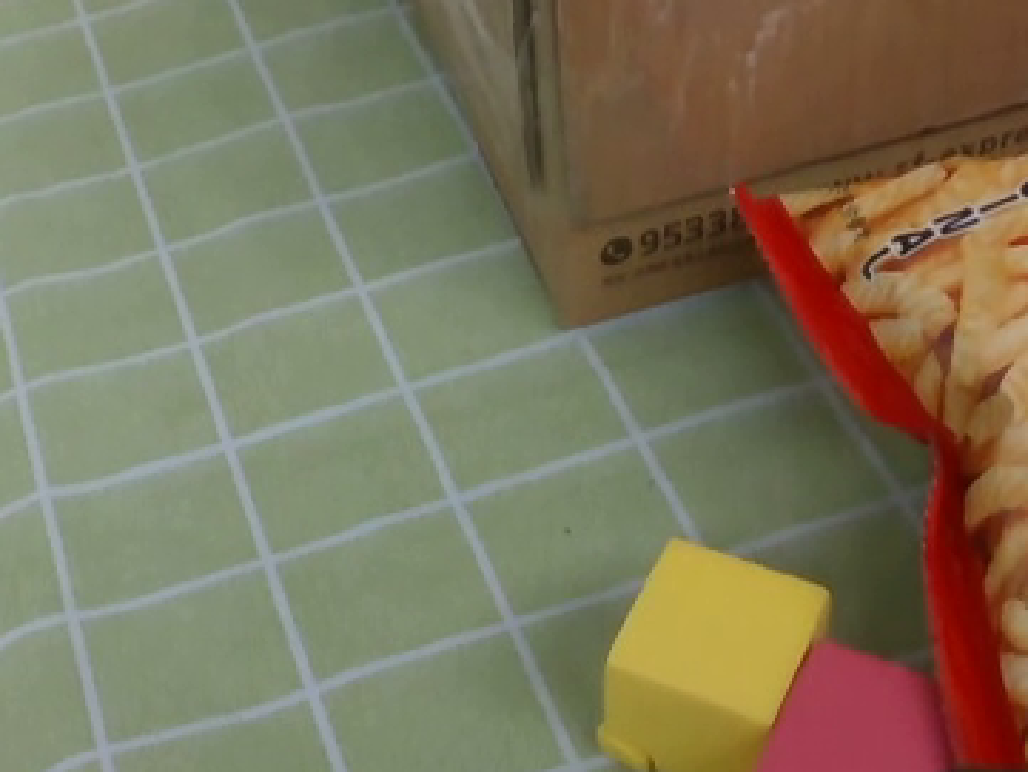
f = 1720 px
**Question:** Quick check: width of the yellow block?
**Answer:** approx. 35 mm

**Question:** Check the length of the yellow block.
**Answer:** approx. 49 mm

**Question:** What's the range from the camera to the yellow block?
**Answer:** approx. 344 mm

